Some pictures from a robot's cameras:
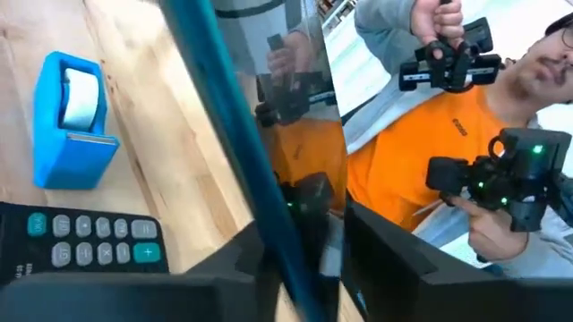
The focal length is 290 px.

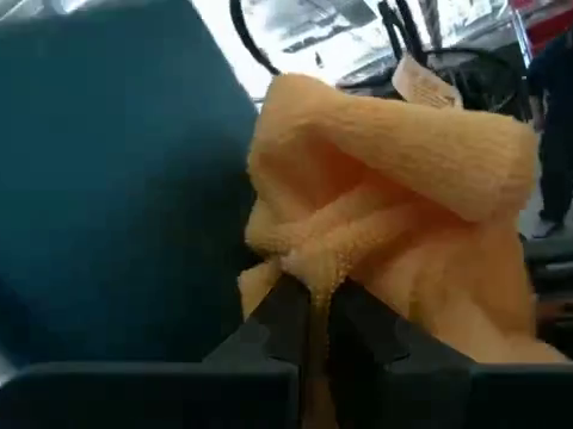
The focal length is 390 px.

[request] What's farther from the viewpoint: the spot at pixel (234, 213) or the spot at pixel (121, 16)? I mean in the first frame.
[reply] It's the spot at pixel (121, 16).
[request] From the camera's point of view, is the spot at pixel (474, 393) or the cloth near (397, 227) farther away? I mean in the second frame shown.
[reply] I'd go with the cloth near (397, 227).
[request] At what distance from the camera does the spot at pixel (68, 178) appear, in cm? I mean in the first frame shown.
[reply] It's roughly 23.9 centimetres from the lens.
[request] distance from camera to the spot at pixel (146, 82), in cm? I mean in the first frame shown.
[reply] About 39.8 centimetres from the camera.
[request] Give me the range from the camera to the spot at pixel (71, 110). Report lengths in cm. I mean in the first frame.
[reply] It's 24.3 centimetres away.
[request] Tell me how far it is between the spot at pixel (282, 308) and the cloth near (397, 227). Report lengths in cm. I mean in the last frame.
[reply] Roughly 3.6 centimetres.
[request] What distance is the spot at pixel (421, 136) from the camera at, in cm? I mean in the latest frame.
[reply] Close to 9.0 centimetres.
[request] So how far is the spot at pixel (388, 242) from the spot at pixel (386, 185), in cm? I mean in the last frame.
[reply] roughly 1.4 centimetres
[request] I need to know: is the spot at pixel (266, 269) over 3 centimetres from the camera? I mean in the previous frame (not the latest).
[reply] Yes
